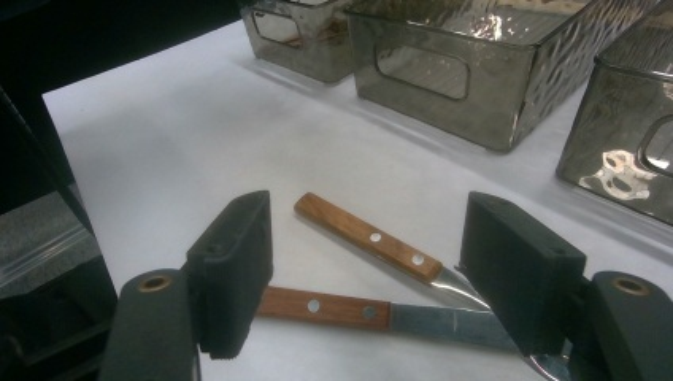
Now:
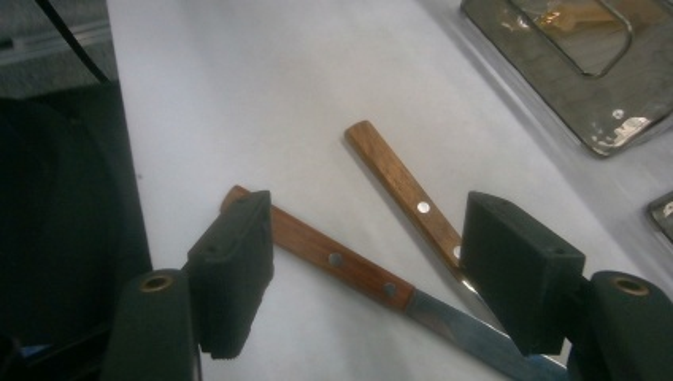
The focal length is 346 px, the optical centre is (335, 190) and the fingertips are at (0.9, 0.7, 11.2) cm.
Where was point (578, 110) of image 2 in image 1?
[472, 127]
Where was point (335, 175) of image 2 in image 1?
[296, 243]
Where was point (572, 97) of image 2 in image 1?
[462, 121]
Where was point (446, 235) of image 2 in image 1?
[402, 251]
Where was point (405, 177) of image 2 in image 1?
[352, 220]
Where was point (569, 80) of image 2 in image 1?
[453, 110]
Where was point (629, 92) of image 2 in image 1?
[492, 98]
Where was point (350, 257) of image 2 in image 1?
[326, 298]
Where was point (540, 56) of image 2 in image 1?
[426, 103]
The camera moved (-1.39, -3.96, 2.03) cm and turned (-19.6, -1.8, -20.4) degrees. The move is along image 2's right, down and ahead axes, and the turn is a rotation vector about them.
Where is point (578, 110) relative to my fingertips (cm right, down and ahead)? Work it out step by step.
Same point in image 1: (472, 127)
Lens distortion: small
With the camera's turn undone = (472, 127) rotated by (19.6, 1.8, 20.4) degrees = (537, 56)
Shift in y = 56 - 110 = -54 px
Pixels from centre = 56 - 190 = -134 px
Depth = (focal length × move down - pixels from centre × move ahead) / shift = (346 × (-3.96) - (-134) × 2.03) / (-54) = (-1370.16 - (-272.02)) / (-54) = -1098.14 / (-54) = 20.3 cm
Right of the camera ≈ 14.4 cm
Down from the camera ≈ -4.8 cm
From the fingertips = (right, down, depth) - fingertips = (14.4, -4.8, 20.3) - (0.9, 0.7, 11.2) = (13.5, -5.5, 9.1) cm
Between the fingers? no
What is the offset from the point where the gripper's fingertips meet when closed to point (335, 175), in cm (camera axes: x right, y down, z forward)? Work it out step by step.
Same point in image 1: (296, 243)
Lens distortion: small
With the camera's turn undone = (296, 243) rotated by (19.6, 1.8, 20.4) degrees = (311, 111)
Shift in y = 111 - 175 = -64 px
Pixels from centre = 111 - 190 = -79 px
Depth = (focal length × move down - pixels from centre × move ahead) / shift = (346 × (-3.96) - (-79) × 2.03) / (-64) = (-1370.16 - (-160.37)) / (-64) = -1209.79 / (-64) = 18.9 cm
Right of the camera = (x - centre x) × depth / focal length = (335 - 335) × 18.9 / 346 = 0.0 cm
Down from the camera = (y - centre y) × depth / focal length = (175 - 190) × 18.9 / 346 = -0.8 cm
From the fingertips = (right, down, depth) - fingertips = (0.0, -0.8, 18.9) - (0.9, 0.7, 11.2) = (-0.9, -1.5, 7.7) cm
Between the fingers? no
